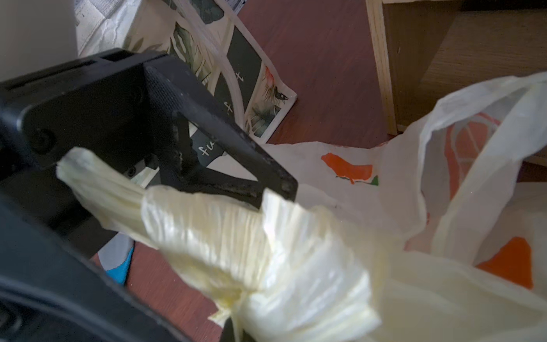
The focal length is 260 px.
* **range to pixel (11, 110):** 71 millimeters
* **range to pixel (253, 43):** 343 millimeters
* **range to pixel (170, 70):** 111 millimeters
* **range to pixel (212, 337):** 313 millimeters
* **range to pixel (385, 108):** 293 millimeters
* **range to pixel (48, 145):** 81 millimeters
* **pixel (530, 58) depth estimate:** 285 millimeters
